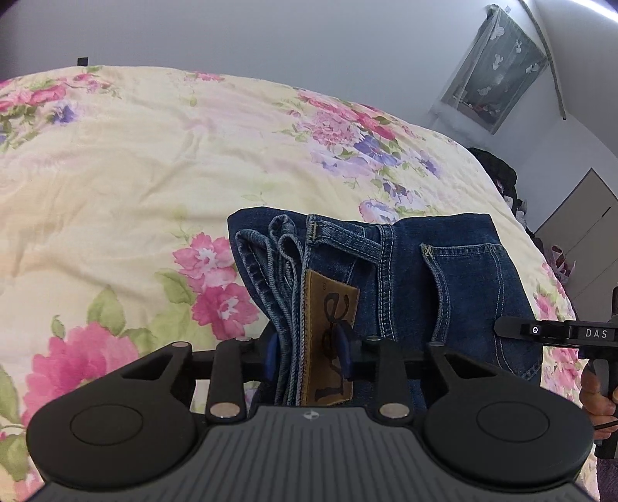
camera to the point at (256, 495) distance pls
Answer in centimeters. About 3.7 centimeters from the camera.
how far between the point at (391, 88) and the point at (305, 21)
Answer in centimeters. About 76.6 centimeters apart.
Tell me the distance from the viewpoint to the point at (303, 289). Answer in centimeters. The point at (303, 289) sits about 13.1 centimeters away.
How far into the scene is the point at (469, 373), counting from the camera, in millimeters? It's 75 millimeters away.
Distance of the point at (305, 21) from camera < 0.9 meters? No
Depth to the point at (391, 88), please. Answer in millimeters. Somewhere near 1690 millimeters.
